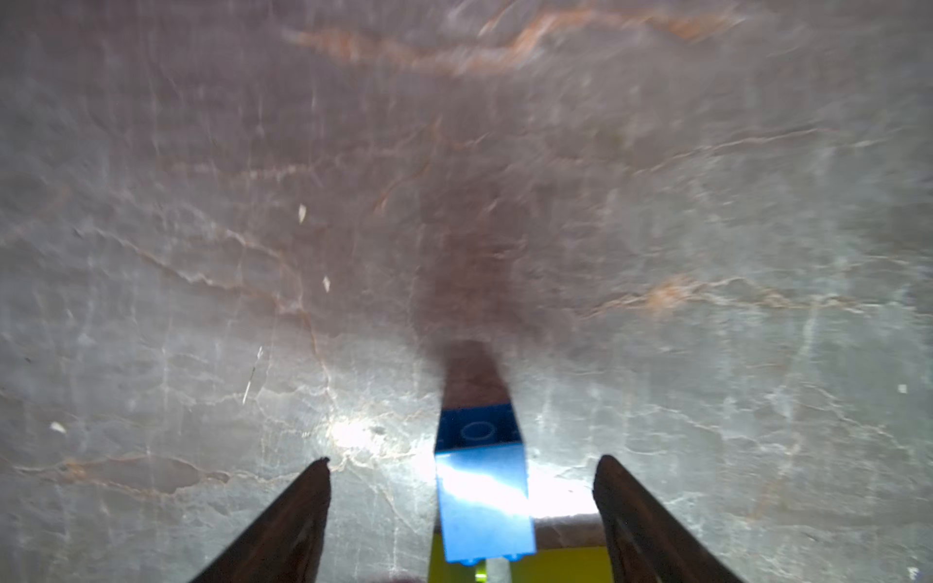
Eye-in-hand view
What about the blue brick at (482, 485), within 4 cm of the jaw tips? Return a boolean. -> true
